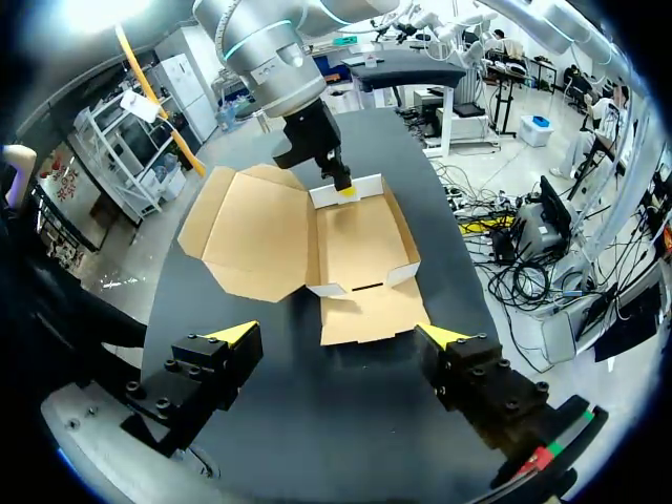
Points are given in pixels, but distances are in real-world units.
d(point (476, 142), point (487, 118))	31.7cm.
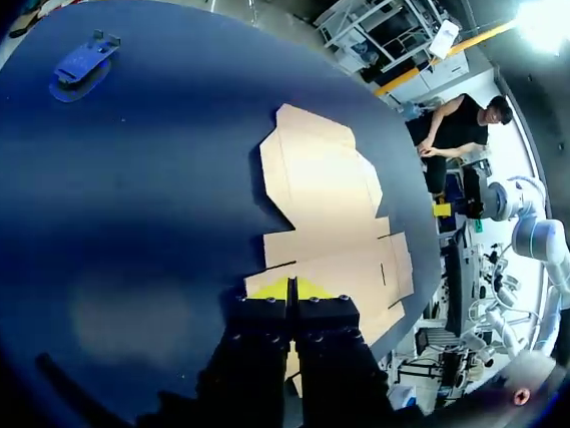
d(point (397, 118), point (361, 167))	46.6cm.
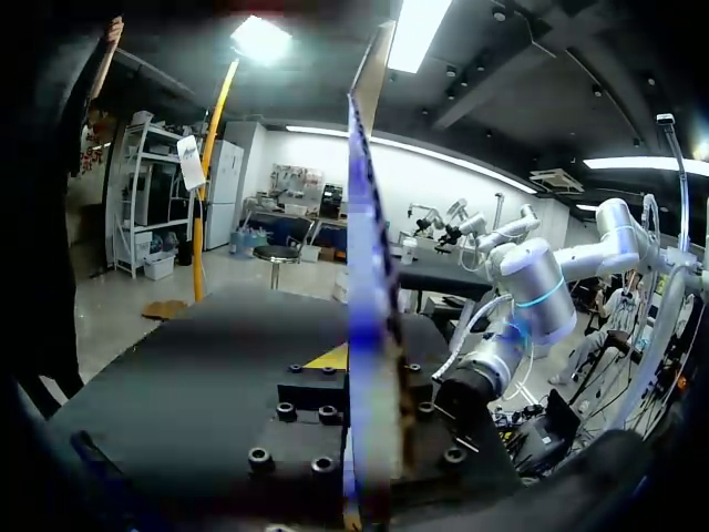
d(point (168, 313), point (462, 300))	275.1cm.
